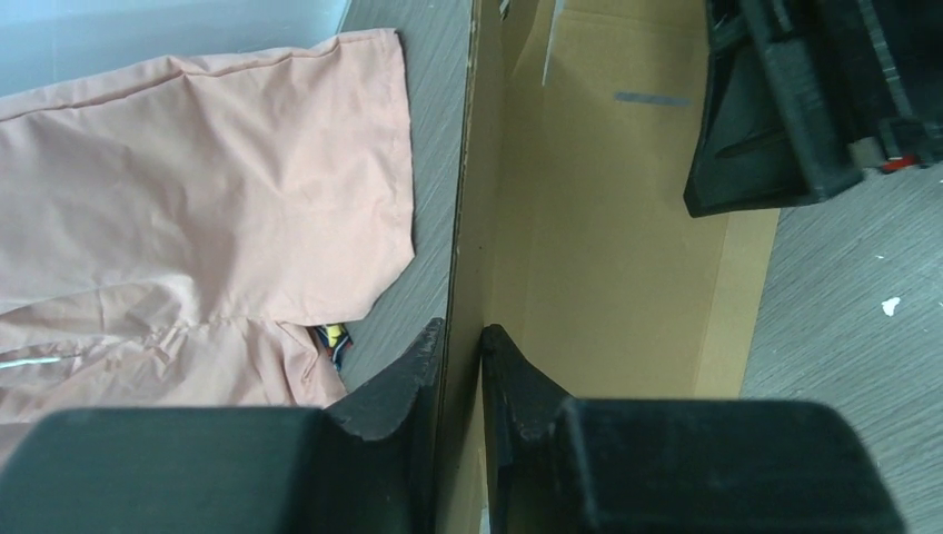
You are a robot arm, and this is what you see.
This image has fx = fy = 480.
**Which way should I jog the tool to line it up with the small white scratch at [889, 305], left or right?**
right

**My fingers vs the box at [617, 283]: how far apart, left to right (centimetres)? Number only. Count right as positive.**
+8.9

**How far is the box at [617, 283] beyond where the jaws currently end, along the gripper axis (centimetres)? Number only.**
9.3

